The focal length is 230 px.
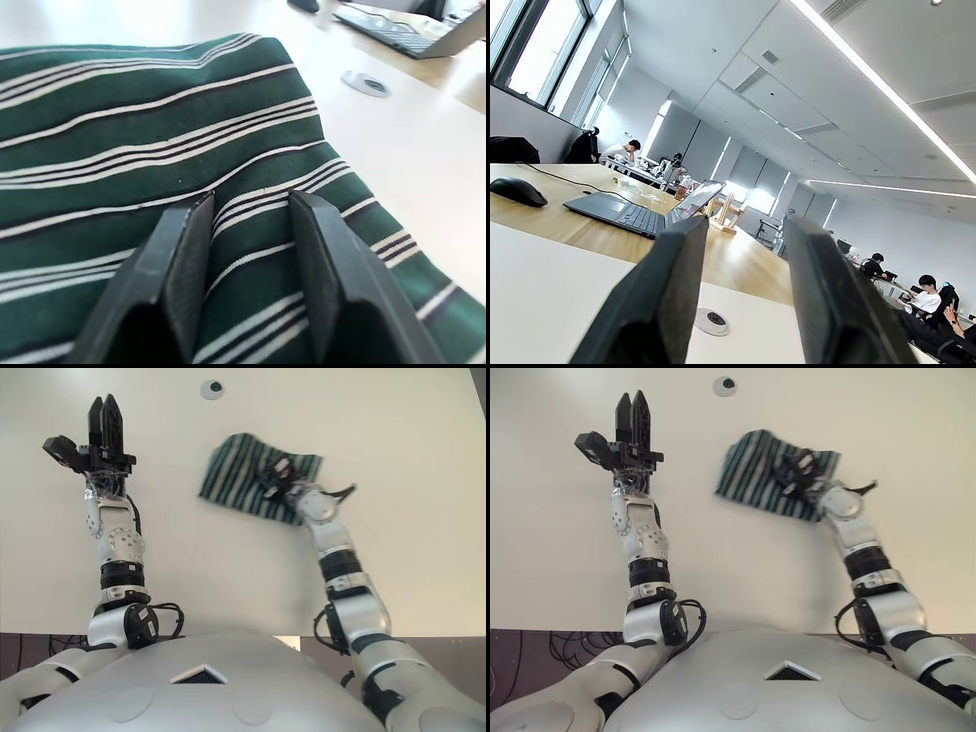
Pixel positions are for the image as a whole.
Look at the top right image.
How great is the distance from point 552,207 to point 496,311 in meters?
0.34

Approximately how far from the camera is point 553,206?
0.48 m

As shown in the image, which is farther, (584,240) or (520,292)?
(584,240)

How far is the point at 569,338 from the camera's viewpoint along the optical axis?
20.4 cm

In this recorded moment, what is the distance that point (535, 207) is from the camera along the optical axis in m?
0.44

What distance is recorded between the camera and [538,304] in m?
0.22

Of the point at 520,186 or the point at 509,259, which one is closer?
the point at 509,259

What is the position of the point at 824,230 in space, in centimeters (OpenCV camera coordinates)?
(3.0, 1.1, 8.0)

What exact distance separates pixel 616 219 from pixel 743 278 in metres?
0.35

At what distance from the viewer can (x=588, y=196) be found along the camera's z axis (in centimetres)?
62.8

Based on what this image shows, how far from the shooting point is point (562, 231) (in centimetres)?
39.8

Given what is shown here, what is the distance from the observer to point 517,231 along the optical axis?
0.31m

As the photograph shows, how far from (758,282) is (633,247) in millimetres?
347

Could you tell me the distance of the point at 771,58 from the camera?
269.9cm

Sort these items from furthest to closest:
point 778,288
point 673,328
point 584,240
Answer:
point 778,288, point 584,240, point 673,328

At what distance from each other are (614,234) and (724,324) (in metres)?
0.30

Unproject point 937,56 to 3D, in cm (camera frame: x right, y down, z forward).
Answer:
(164.5, -117.7, 187.5)
